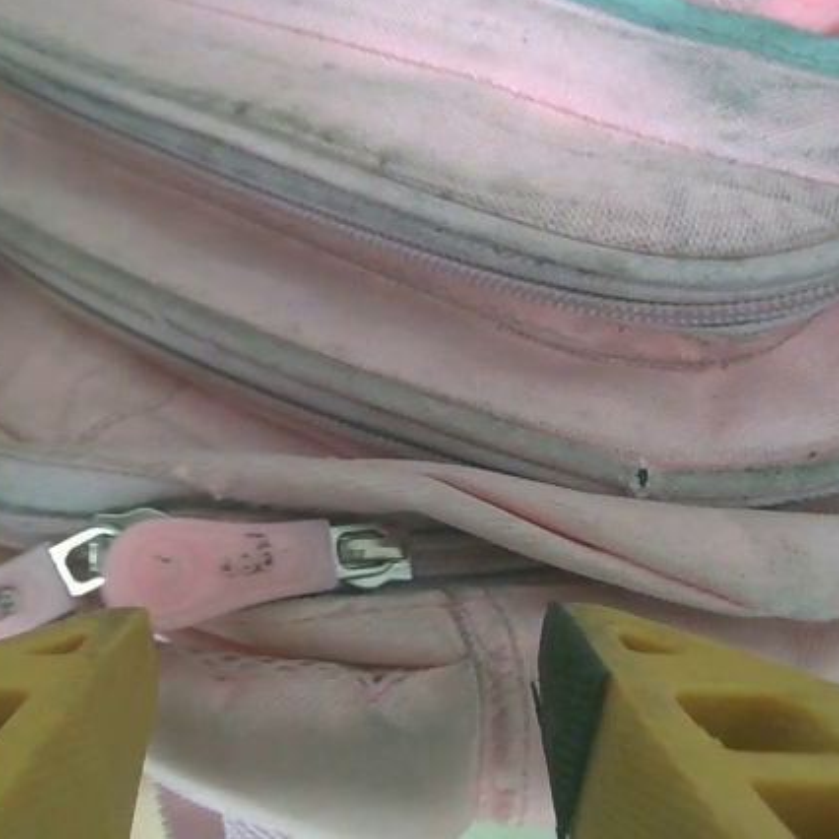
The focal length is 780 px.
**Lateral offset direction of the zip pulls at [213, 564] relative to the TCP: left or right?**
Left.

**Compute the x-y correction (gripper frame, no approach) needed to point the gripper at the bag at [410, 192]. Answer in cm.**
0.9 centimeters right / 4.2 centimeters up.

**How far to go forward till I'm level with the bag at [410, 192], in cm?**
~5.1 centimeters.

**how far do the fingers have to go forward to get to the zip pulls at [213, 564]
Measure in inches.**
~0.6 inches.

